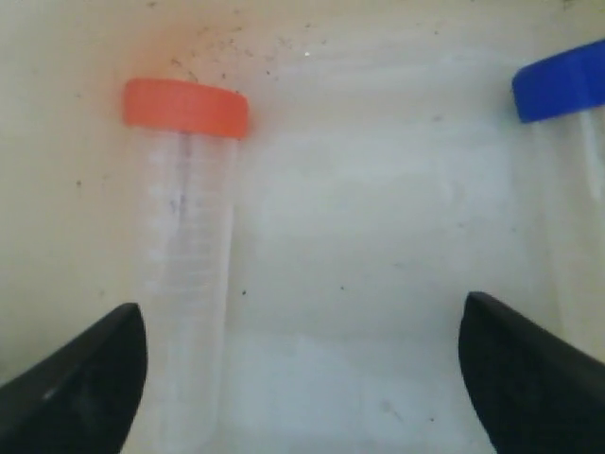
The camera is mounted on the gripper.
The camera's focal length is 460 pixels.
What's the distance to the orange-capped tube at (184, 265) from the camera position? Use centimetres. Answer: 14.7
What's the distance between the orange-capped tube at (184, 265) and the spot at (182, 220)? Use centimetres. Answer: 1.4
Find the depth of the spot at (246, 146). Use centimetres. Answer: 14.3
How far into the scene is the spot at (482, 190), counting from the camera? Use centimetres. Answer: 12.8
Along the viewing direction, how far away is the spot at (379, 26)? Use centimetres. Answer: 12.9
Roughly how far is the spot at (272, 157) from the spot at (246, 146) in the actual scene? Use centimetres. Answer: 0.9
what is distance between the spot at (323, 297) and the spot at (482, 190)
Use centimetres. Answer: 5.4
